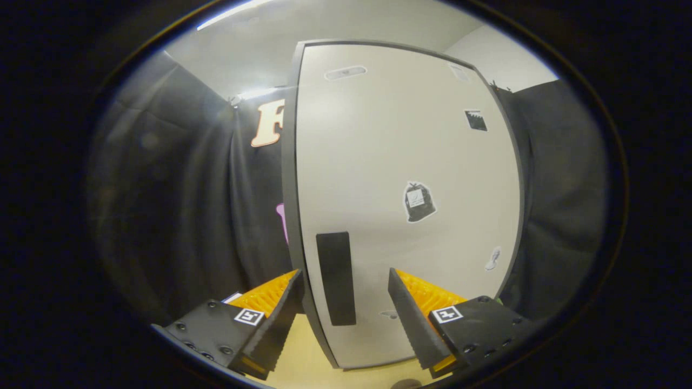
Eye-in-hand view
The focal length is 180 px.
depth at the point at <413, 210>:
7.4 inches
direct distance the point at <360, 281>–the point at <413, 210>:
4.4 inches
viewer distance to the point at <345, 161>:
7.2 inches
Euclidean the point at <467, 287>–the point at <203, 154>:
42.2 inches
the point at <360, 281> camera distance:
7.4 inches
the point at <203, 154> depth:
23.9 inches
